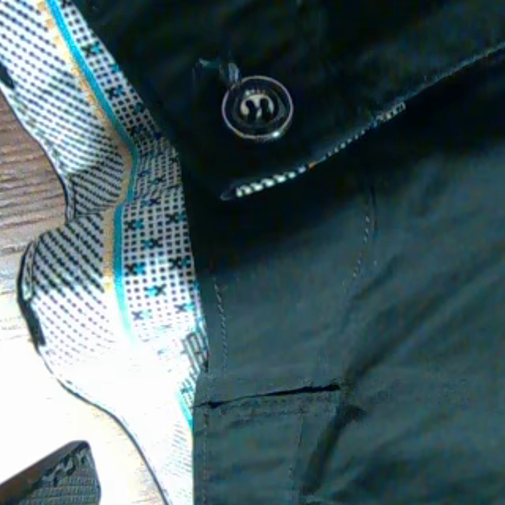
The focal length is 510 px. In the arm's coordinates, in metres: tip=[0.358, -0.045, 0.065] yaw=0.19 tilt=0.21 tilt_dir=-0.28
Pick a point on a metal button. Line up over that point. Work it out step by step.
Metal button: pixel (256, 109)
Where the gripper would land: (271, 266)
Error right in the picture ≈ -0.003 m
Error up in the picture ≈ 0.050 m
Picture right, in the arm's axes = (cos(yaw), sin(yaw)) = (cos(0.19), sin(0.19)) = (0.982, 0.189)
Picture up, in the arm's axes = (-sin(yaw), cos(yaw)) = (-0.189, 0.982)
Move = error right × picture right + error up × picture up = -0.003 × (0.982, 0.189) + 0.050 × (-0.189, 0.982) = (-0.012, 0.049) m
New position = tip + move = (0.358, -0.045) + (-0.012, 0.049) = (0.346, 0.004) m
Length of the move = √((-0.012)² + 0.049²) = 0.050 m
Already lined up (within 0.02 m)? 0.050 ≥ 0.02, so no
